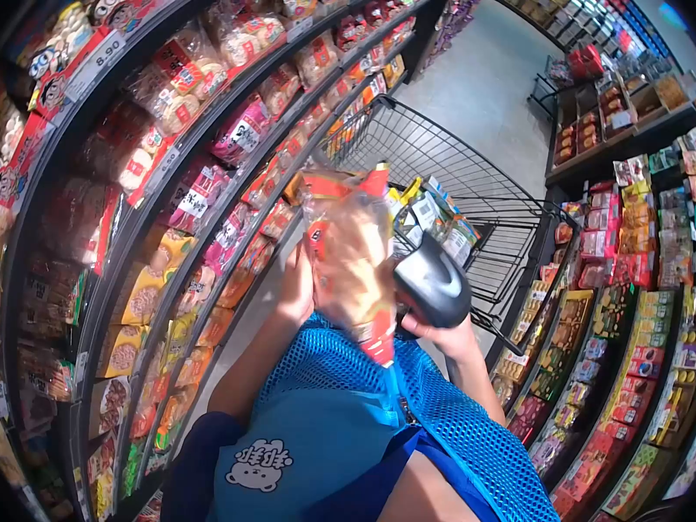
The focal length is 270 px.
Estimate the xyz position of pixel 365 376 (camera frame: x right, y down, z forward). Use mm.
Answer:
(21, 137, 296)

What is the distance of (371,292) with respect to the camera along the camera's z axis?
0.920ft

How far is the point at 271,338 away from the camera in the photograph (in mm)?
360

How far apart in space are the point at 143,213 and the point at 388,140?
2.979 feet

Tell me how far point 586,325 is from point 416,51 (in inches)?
72.29

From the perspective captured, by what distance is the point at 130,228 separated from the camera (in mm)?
360

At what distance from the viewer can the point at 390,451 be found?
164 millimetres

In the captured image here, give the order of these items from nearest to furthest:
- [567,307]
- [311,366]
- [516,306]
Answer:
[311,366], [567,307], [516,306]

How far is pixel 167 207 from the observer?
0.473 meters

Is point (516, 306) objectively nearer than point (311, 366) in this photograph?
No

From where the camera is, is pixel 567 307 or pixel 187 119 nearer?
pixel 187 119

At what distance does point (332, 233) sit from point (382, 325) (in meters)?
0.119

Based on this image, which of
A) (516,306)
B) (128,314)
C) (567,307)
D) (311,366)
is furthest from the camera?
(516,306)

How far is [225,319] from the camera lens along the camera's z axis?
1161mm

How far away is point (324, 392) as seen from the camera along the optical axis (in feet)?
0.856

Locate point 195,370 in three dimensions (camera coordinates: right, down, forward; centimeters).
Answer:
(-71.7, 51.8, 102.8)

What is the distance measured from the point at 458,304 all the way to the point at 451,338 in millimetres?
58

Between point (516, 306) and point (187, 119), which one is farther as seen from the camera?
point (516, 306)

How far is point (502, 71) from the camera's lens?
162.0 cm

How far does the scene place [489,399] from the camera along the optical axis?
12.78 inches

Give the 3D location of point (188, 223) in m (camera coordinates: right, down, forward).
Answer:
(-0.383, -0.088, 0.553)

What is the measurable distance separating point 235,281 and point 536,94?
2722 millimetres

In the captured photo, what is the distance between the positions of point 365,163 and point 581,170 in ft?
5.045
